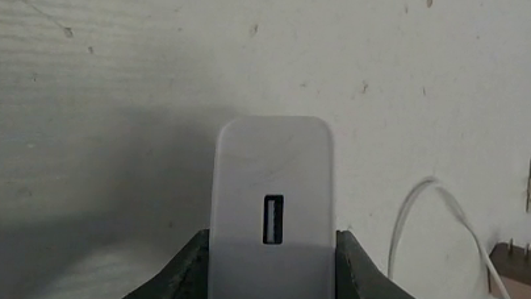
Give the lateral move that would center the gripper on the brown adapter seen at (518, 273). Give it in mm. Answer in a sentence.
In the left-right direction, the brown adapter seen at (518, 273) is displaced from the claw by 176 mm to the right.
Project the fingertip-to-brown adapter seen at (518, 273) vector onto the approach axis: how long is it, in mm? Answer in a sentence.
The fingertips would draw even with the brown adapter seen at (518, 273) after a forward move of 115 mm.
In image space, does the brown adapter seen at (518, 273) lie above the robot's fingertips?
No.
